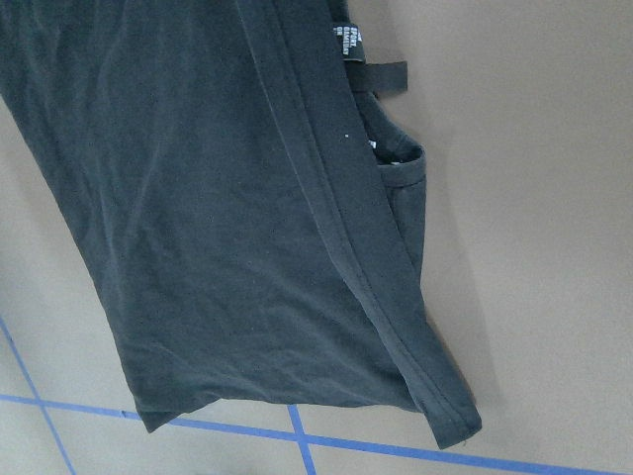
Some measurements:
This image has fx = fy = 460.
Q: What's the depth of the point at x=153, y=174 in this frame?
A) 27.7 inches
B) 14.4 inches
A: B) 14.4 inches
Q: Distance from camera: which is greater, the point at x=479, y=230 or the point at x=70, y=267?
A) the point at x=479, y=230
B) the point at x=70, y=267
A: B) the point at x=70, y=267
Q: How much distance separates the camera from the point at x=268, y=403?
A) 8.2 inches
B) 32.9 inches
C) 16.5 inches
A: C) 16.5 inches
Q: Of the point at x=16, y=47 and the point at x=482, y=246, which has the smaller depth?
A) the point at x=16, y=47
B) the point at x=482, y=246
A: B) the point at x=482, y=246
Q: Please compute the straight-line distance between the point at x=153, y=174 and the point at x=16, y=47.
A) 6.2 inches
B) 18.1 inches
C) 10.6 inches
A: A) 6.2 inches
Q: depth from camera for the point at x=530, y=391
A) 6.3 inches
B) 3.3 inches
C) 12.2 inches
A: C) 12.2 inches
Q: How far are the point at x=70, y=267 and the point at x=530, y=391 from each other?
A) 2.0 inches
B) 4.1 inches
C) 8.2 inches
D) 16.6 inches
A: D) 16.6 inches
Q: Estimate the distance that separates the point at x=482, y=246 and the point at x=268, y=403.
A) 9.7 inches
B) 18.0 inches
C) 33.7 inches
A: A) 9.7 inches
